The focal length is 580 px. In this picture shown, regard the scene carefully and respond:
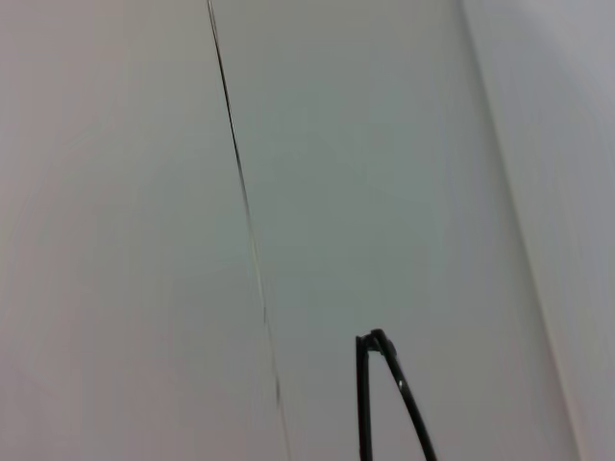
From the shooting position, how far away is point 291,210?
621 mm

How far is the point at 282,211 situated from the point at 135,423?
25.7 centimetres

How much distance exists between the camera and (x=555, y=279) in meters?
0.61

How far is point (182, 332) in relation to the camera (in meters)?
0.60

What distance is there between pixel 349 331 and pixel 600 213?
0.27m

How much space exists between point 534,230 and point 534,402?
7.03 inches

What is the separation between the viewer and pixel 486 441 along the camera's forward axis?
0.59m

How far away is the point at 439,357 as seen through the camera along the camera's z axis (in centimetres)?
60.6

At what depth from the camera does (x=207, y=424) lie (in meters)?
0.58

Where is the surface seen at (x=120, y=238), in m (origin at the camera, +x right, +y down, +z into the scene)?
(-0.201, 0.007, 0.608)

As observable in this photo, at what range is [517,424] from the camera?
599 millimetres

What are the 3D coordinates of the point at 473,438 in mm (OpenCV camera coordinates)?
(161, 209, 593)

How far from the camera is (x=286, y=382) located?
593 millimetres

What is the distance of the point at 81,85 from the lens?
24.76 inches

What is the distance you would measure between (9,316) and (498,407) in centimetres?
50.5

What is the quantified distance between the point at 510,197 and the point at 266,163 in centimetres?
26.7

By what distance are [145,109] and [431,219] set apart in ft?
1.08

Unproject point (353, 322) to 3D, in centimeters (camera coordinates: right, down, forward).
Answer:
(4.1, 9.4, 60.7)
